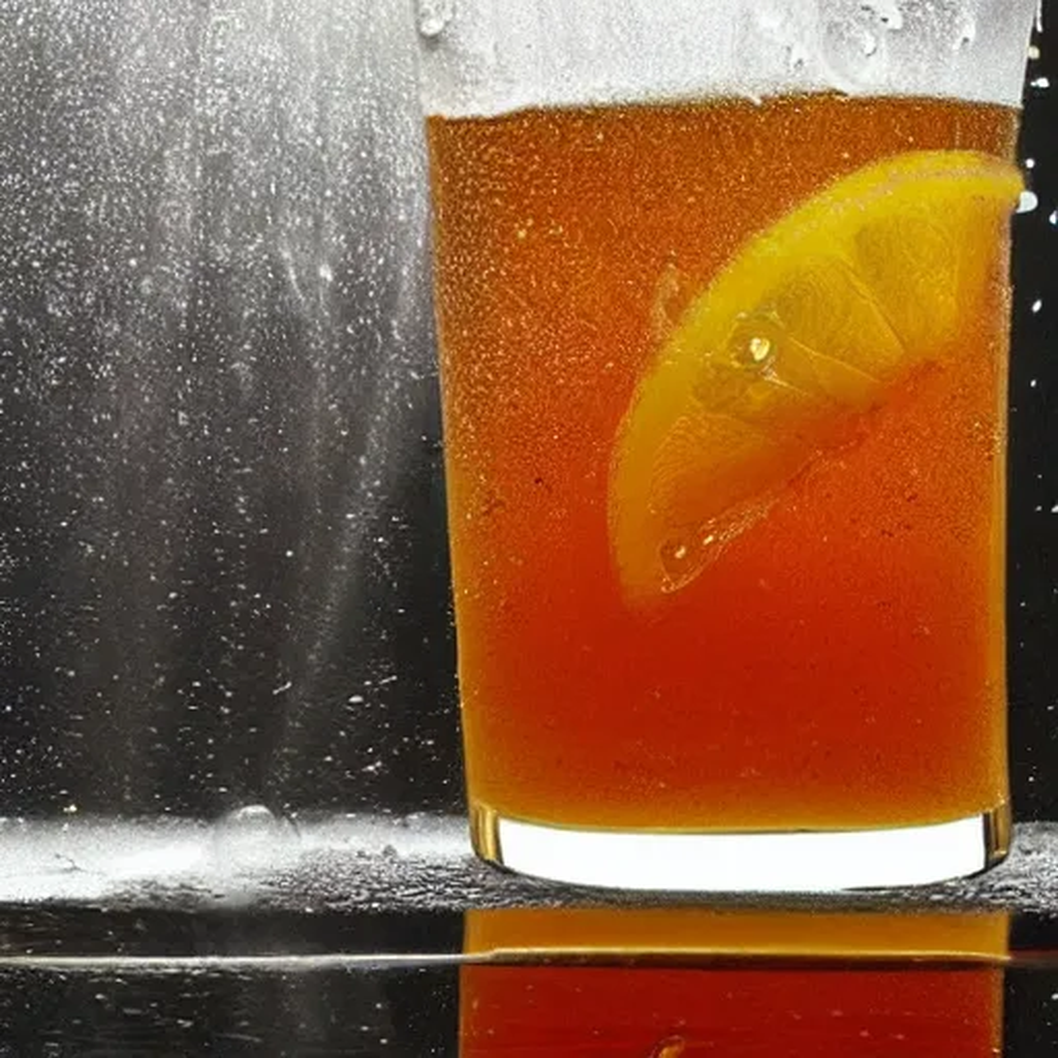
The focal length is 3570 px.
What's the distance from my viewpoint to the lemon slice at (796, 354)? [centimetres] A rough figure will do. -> 40 cm
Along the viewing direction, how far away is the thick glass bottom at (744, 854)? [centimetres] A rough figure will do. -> 40 cm
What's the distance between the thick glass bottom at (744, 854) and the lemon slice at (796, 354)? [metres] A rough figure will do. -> 0.06 m
